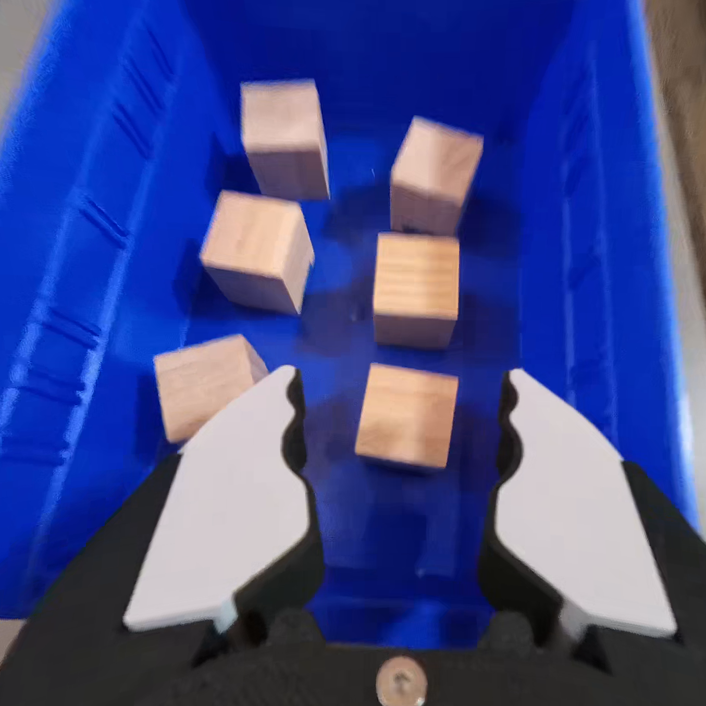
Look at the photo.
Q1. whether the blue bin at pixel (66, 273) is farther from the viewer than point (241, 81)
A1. No.

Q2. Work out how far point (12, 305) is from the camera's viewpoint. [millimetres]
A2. 155 millimetres.

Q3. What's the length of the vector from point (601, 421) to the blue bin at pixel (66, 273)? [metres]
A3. 0.202 metres.

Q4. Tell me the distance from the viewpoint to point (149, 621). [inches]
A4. 2.4 inches.

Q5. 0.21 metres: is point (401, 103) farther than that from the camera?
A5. Yes.

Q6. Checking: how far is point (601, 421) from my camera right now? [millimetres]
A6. 135 millimetres.

